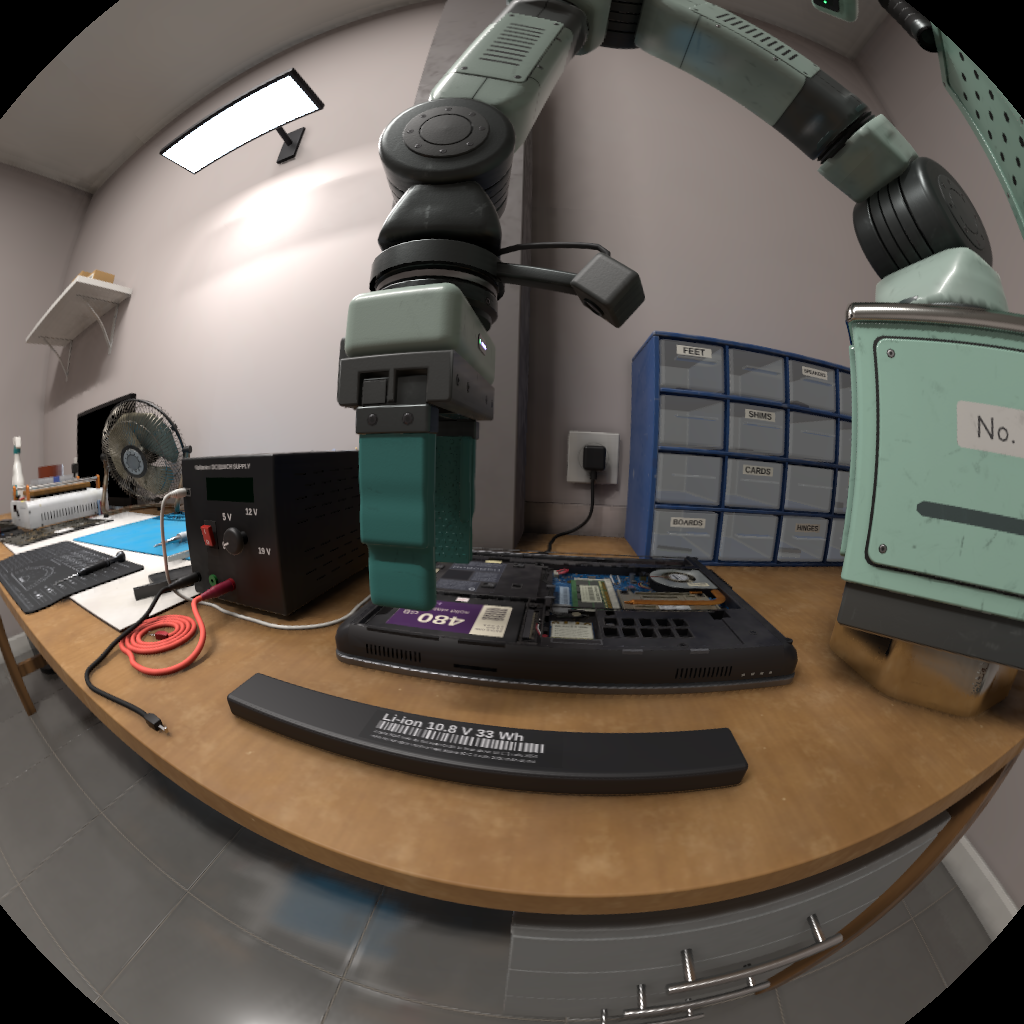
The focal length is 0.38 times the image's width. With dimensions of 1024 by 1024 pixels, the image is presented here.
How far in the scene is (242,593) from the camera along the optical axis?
27.7cm

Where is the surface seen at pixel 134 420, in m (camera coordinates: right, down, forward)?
(-0.844, -0.205, 0.559)

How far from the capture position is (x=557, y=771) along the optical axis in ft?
0.43

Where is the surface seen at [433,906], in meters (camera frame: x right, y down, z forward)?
(-0.162, 0.816, 0.495)

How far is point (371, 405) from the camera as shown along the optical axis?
142mm

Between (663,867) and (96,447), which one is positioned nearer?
(663,867)

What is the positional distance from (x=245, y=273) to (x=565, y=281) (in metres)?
0.94

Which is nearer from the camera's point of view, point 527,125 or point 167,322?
point 527,125

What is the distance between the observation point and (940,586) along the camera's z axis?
0.11m

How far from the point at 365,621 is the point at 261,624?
0.349ft

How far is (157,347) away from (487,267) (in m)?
1.20

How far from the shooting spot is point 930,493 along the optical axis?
11.6 cm

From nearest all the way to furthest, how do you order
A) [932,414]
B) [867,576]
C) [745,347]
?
[932,414]
[867,576]
[745,347]

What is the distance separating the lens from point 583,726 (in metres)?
0.18

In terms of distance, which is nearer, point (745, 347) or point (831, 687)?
point (831, 687)

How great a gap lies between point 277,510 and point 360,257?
0.62 meters

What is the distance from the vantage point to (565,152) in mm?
529

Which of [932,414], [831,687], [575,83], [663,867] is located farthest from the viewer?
[575,83]

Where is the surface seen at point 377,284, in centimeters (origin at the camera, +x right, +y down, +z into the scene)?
(-6.6, -11.1, 16.0)

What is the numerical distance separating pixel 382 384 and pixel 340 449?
60.5 centimetres

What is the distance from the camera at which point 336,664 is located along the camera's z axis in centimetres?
22.4

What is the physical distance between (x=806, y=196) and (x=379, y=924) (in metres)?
1.76

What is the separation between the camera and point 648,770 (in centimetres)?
12.9
